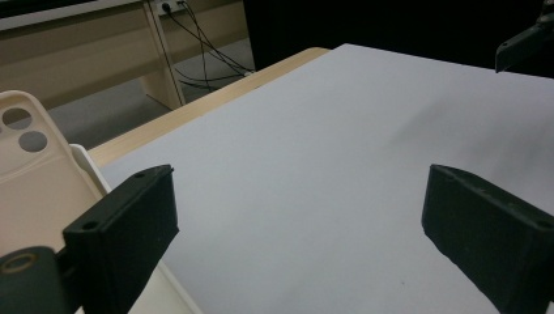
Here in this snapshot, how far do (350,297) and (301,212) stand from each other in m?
0.091

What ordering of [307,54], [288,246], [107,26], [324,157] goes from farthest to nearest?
1. [107,26]
2. [307,54]
3. [324,157]
4. [288,246]

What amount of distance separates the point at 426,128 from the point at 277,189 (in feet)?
0.723

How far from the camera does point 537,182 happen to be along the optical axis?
0.285m

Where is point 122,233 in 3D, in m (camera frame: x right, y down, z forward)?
(-0.036, 0.018, 0.065)

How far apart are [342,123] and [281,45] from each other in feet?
4.014

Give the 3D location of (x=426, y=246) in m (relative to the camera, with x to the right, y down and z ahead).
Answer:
(0.128, 0.076, 0.240)

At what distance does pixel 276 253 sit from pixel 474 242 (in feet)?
0.627

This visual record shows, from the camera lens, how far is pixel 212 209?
0.962 feet

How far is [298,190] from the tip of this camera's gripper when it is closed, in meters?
0.195

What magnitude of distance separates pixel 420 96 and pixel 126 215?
1.537ft

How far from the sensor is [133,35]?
146.1cm

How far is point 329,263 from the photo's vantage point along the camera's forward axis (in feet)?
0.773

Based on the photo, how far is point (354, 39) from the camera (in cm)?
121.9

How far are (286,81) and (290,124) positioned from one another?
0.501ft

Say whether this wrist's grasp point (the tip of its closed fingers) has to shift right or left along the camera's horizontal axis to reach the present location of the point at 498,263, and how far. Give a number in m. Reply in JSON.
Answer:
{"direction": "right", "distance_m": 0.043}

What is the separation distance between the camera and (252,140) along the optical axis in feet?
1.273

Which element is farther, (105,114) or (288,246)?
(105,114)

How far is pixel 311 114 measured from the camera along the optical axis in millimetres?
429

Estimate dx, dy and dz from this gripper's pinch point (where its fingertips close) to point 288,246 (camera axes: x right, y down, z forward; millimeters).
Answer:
(1, 71, 138)

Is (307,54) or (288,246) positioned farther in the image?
(307,54)

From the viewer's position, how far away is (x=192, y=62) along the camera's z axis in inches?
83.59

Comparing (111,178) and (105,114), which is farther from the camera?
(105,114)

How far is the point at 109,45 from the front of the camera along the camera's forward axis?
1.408 m

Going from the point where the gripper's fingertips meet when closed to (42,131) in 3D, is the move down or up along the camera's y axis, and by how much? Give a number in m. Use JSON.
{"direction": "up", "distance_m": 0.029}

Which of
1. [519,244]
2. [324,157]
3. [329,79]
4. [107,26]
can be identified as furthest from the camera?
[107,26]

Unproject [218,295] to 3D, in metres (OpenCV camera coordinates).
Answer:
(-0.045, 0.108, 0.222)
